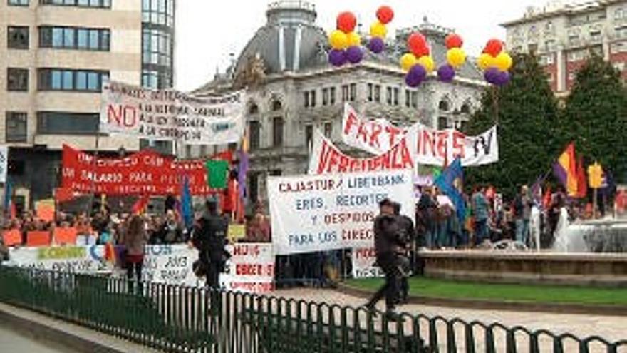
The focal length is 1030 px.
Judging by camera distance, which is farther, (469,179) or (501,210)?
(469,179)

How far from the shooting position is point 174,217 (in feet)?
67.2

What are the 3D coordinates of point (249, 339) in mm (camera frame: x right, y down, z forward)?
(-535, 1369, 8633)

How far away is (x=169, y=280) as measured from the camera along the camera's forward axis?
58.2 feet

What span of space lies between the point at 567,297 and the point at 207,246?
513 cm

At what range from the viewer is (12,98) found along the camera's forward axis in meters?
59.4

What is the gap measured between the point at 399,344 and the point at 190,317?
3.41 m

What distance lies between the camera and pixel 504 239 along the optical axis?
25.7m

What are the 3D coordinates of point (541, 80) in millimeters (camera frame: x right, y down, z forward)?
(13691, -5742, 61875)

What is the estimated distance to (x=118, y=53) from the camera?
59.5 metres

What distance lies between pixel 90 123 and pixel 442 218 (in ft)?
132

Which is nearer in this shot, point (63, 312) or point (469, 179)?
point (63, 312)

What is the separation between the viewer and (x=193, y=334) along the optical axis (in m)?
9.55

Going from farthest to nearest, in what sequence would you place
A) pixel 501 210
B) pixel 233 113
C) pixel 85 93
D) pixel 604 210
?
pixel 85 93 → pixel 604 210 → pixel 501 210 → pixel 233 113

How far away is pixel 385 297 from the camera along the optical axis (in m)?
13.0

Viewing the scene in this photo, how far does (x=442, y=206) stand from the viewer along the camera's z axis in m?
21.2

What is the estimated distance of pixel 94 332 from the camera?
12297mm

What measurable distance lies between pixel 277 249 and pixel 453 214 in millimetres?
5404

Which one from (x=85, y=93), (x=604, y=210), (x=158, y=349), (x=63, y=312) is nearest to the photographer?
(x=158, y=349)

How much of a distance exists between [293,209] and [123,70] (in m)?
43.5

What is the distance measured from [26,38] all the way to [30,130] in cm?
553

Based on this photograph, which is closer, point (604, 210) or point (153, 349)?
point (153, 349)

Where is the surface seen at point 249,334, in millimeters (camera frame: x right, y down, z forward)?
(-544, 1327, 8672)
